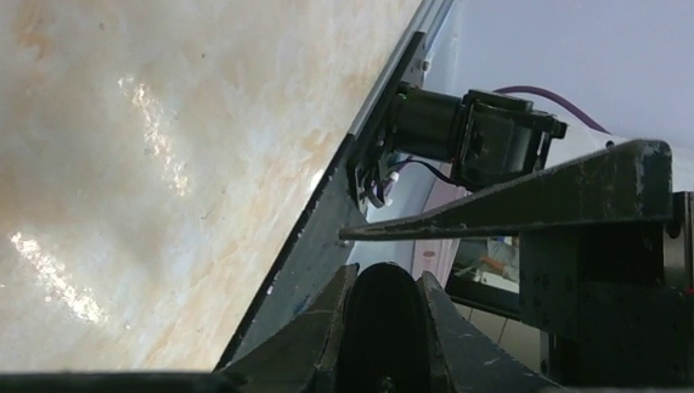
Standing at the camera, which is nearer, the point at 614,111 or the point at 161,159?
the point at 161,159

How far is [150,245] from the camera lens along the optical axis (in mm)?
214

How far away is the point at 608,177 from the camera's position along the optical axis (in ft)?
0.462

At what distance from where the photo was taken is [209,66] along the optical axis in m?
0.221

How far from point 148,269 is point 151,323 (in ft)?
0.088

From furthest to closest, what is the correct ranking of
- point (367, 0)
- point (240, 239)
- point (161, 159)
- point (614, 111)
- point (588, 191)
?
point (614, 111), point (367, 0), point (240, 239), point (161, 159), point (588, 191)

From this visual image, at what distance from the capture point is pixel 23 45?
0.142 m

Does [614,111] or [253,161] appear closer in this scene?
[253,161]

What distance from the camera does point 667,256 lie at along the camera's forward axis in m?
0.143

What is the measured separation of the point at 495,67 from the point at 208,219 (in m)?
0.642

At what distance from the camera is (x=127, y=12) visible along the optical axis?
0.565ft

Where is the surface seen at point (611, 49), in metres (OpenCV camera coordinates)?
(0.360, -0.200, 0.694)

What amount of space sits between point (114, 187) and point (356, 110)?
0.263 metres

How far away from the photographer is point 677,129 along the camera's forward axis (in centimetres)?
74.0

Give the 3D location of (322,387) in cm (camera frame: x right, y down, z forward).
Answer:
(-0.4, 2.9, 8.0)

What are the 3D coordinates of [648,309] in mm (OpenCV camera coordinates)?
(85, 32, 141)

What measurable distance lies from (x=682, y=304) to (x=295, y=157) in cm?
24.0

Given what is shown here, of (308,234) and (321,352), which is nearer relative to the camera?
(321,352)

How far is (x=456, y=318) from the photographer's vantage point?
0.348 feet

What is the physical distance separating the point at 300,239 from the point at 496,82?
547mm

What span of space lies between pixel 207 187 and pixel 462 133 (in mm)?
277

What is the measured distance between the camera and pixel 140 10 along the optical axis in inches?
6.98

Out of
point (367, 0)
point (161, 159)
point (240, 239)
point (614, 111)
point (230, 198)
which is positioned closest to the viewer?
point (161, 159)
